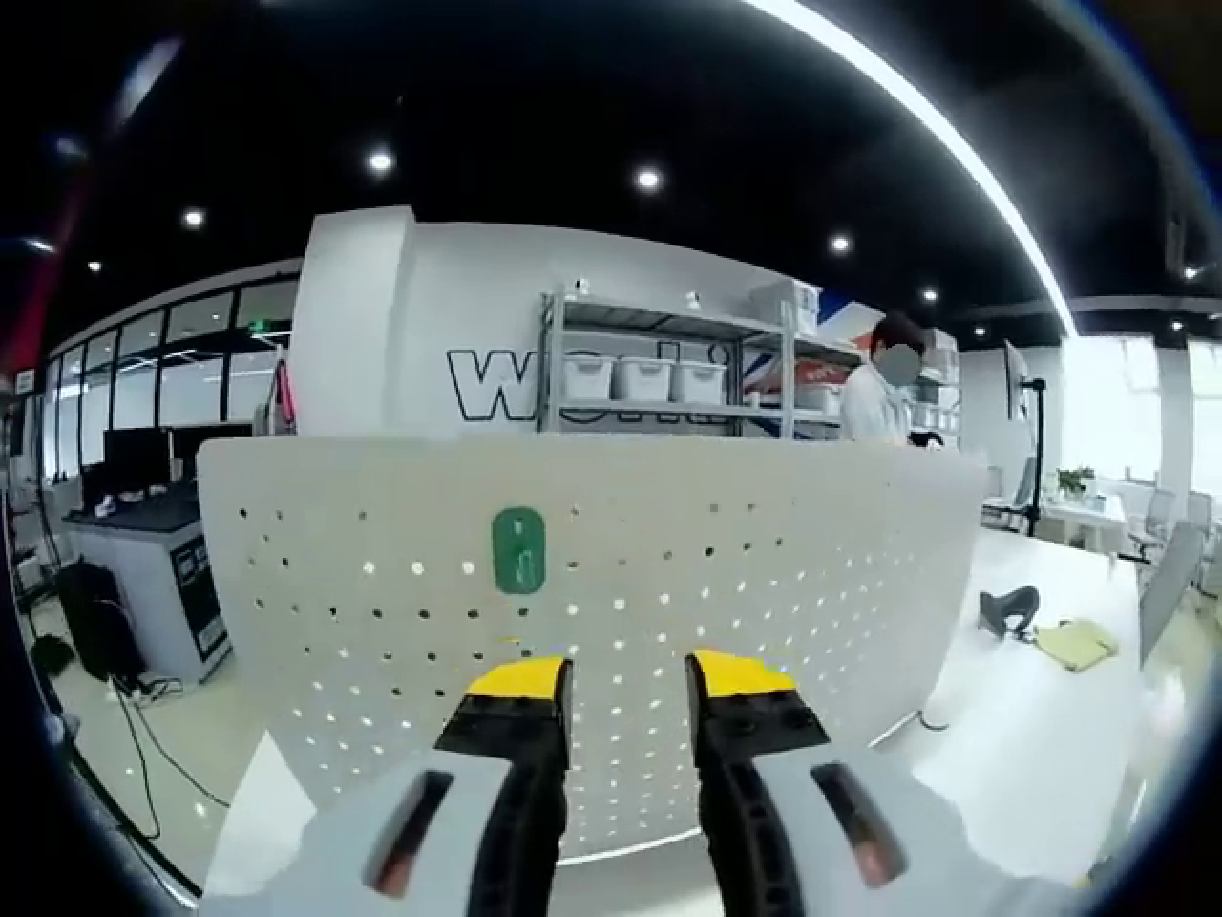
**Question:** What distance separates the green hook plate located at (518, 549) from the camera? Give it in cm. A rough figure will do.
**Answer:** 19 cm

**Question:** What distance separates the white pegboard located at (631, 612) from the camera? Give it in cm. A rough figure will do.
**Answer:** 21 cm

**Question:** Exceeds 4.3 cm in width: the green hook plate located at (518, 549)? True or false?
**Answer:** False

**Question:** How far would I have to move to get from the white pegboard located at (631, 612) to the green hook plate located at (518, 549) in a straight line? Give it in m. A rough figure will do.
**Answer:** 0.07 m

